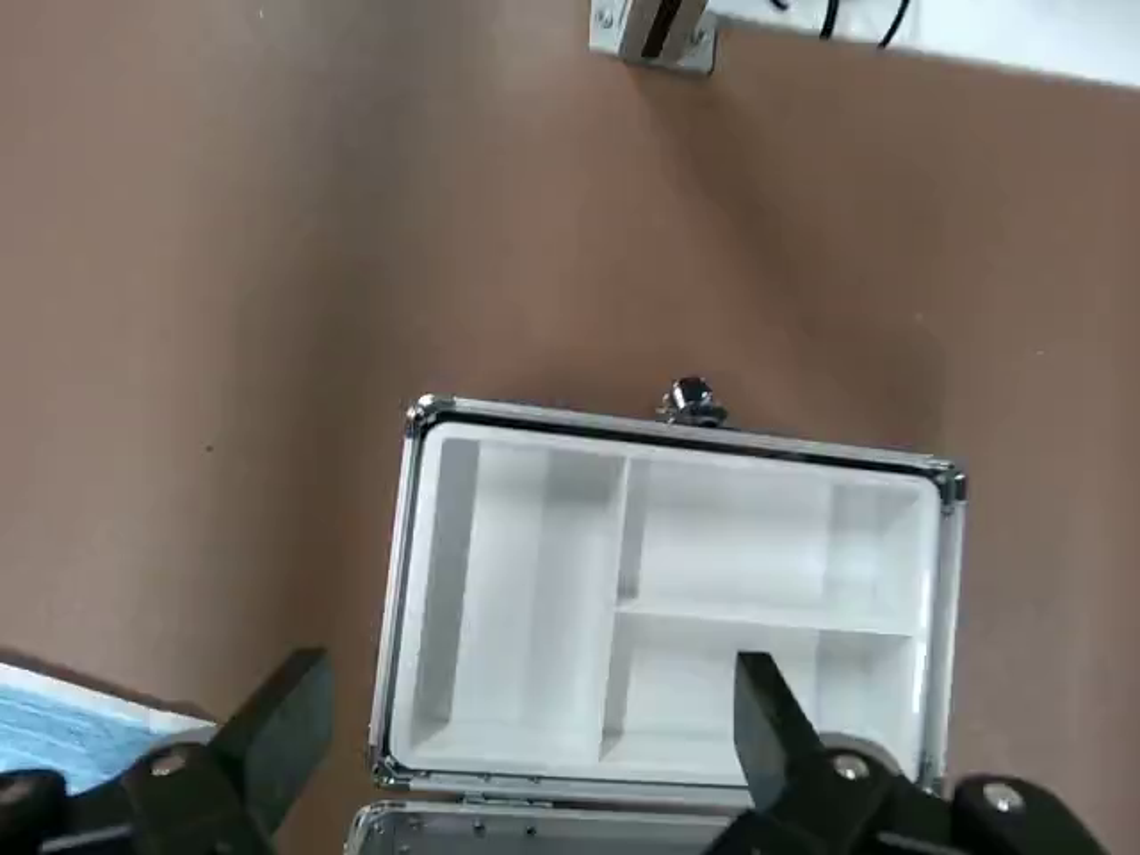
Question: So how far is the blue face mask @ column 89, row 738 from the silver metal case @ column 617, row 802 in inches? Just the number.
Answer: 11.1

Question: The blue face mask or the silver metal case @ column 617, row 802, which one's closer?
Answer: silver metal case

